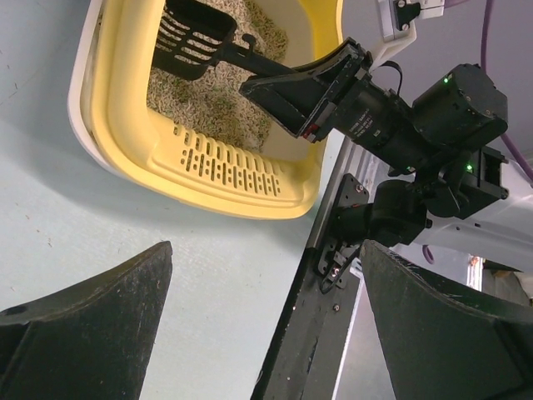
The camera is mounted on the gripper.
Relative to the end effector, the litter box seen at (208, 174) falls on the left.
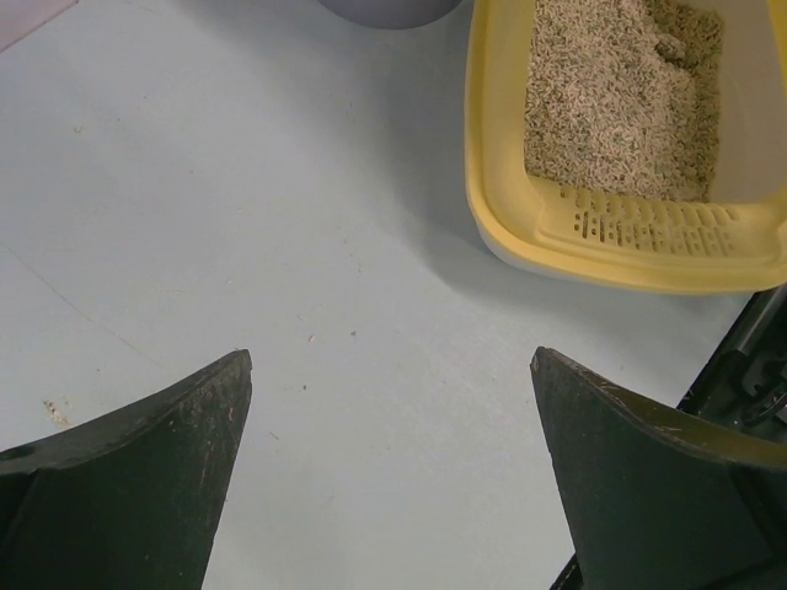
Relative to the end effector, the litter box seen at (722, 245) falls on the right.
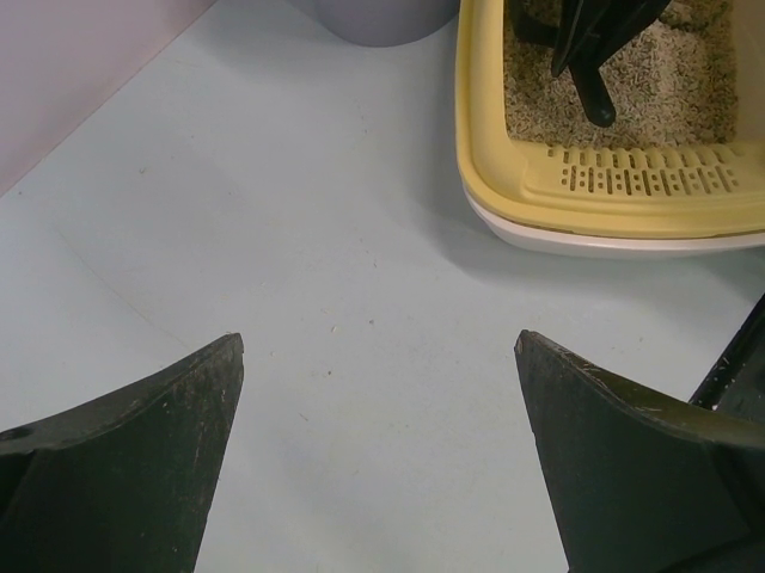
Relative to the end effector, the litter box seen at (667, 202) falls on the right.
